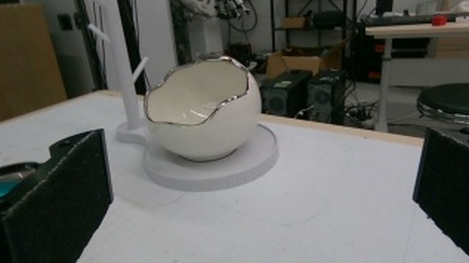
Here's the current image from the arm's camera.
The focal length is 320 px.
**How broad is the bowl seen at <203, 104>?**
I'd estimate 12.3 cm.

